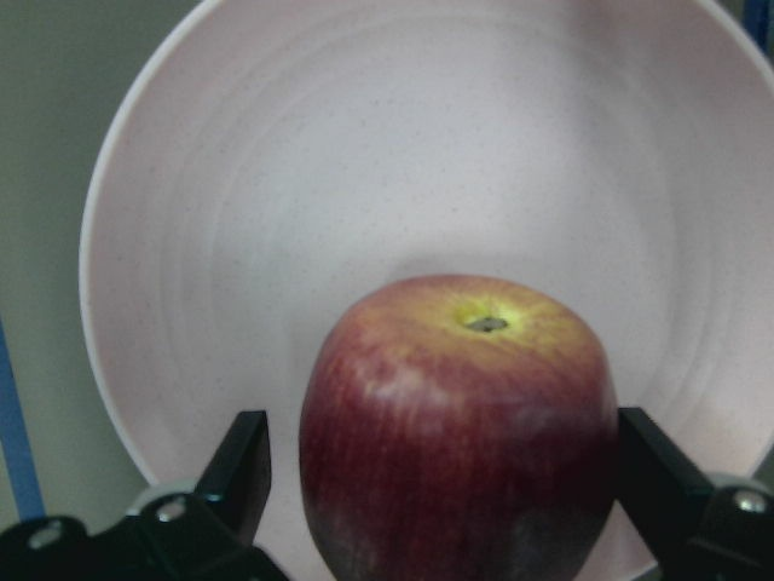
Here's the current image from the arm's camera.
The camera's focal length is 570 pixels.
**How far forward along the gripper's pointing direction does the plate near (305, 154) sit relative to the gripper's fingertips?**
1.7 centimeters

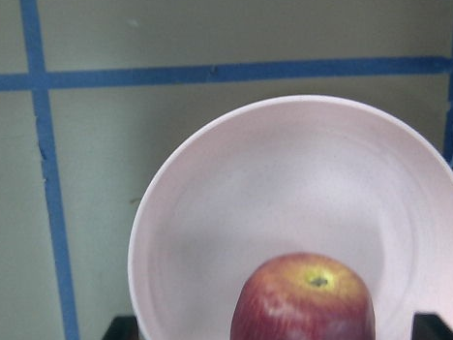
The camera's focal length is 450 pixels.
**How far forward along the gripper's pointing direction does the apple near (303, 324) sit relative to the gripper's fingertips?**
4.7 centimeters

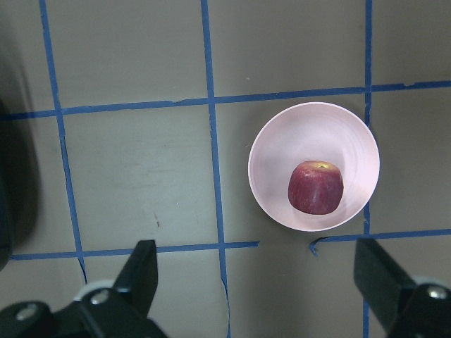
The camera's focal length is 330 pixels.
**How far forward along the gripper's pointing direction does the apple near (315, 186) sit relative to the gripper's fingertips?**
28.6 centimeters

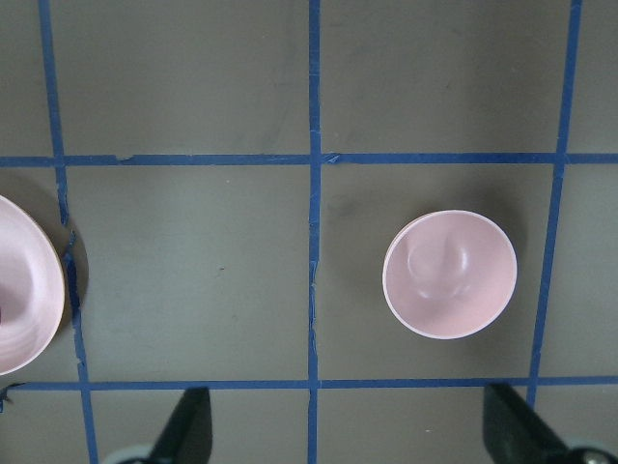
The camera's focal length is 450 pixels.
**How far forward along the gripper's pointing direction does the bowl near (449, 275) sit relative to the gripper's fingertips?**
29.0 centimeters

